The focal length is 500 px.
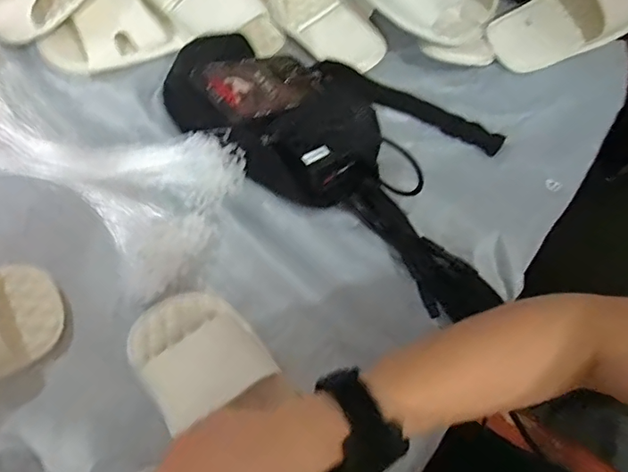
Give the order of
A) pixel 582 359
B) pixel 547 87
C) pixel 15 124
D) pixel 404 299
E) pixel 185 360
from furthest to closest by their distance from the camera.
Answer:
pixel 547 87, pixel 15 124, pixel 404 299, pixel 185 360, pixel 582 359

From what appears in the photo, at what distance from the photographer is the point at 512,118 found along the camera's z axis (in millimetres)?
571

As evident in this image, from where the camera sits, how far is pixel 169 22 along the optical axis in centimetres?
62.3

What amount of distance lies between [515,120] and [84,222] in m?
0.479

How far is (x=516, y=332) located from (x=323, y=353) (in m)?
0.159

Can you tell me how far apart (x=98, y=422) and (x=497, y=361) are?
309 mm

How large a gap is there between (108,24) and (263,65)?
20.8cm

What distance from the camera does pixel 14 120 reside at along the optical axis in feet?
1.766

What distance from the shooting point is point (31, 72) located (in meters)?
0.590

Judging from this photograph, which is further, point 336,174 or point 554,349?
point 336,174

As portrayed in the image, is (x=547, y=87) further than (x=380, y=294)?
Yes

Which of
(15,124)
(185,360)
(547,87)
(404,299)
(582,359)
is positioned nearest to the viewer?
(582,359)

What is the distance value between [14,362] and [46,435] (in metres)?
0.065

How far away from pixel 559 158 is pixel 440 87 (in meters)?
0.153

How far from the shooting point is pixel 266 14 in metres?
0.617

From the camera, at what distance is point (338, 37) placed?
0.612 m

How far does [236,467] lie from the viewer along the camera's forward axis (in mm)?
281

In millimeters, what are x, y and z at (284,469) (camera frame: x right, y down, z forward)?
(-17, 128, 276)

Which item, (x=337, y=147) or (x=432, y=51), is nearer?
(x=337, y=147)

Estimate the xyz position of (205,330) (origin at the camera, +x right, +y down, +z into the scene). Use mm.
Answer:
(-92, 80, 420)

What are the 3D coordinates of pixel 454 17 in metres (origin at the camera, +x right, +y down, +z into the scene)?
(0.175, -0.273, 0.627)

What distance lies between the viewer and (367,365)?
410mm

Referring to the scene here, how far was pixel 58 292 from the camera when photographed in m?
0.443
